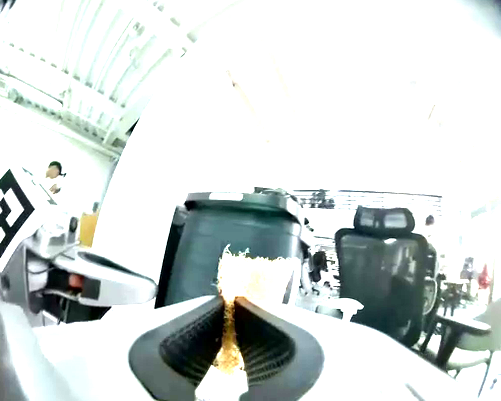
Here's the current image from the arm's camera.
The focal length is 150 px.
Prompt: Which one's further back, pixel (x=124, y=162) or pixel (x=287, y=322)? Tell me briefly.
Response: When pixel (x=124, y=162) and pixel (x=287, y=322) are compared by camera distance, the farther is pixel (x=124, y=162).

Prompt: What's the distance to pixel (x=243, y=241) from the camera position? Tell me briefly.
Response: The distance between the lens and pixel (x=243, y=241) is 52.5 centimetres.

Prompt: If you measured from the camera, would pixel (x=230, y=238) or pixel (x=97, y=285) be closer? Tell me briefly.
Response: Between pixel (x=230, y=238) and pixel (x=97, y=285), the one closer to the camera is pixel (x=97, y=285).

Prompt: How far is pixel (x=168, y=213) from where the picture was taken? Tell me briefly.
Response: Pixel (x=168, y=213) appears at a camera distance of 57.6 centimetres.

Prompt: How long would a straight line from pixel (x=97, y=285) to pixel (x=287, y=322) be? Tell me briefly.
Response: As the crow flies, pixel (x=97, y=285) to pixel (x=287, y=322) is 13.7 centimetres.

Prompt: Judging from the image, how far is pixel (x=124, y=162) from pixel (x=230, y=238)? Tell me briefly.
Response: A string stretched from pixel (x=124, y=162) to pixel (x=230, y=238) would measure 47.8 centimetres.

